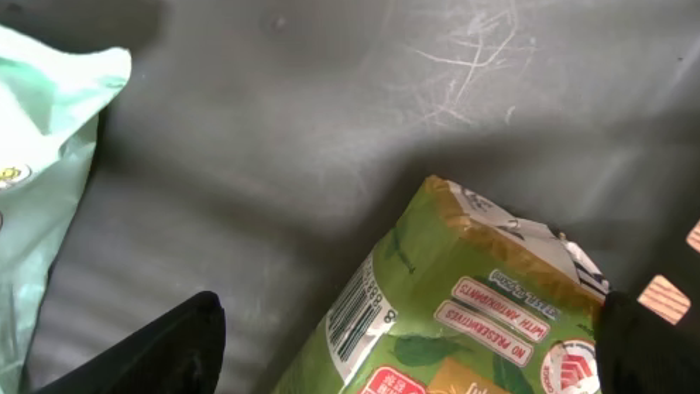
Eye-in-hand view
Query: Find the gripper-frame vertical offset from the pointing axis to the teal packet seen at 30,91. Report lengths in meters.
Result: Move 0.041 meters up.
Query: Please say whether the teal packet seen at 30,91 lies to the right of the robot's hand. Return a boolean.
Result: False
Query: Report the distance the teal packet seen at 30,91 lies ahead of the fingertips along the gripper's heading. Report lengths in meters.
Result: 0.023 meters in the pointing direction.
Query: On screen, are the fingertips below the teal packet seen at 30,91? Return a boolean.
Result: True.
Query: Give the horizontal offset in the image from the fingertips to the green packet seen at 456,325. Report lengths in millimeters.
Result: I'd say 11 millimeters to the right.
